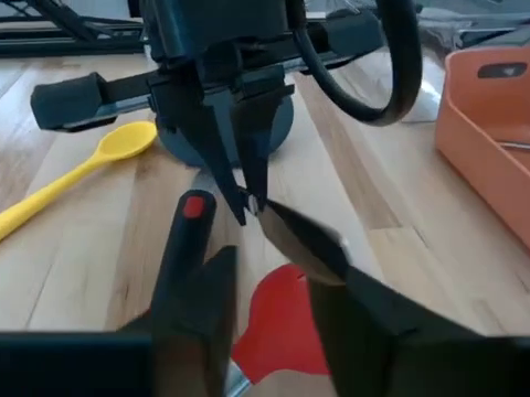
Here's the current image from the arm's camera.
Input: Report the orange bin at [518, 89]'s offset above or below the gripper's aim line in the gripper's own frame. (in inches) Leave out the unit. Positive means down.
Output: -1.4
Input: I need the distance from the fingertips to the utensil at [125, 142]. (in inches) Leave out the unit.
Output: 10.1
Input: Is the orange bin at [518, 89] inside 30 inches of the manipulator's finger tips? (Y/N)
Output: Y
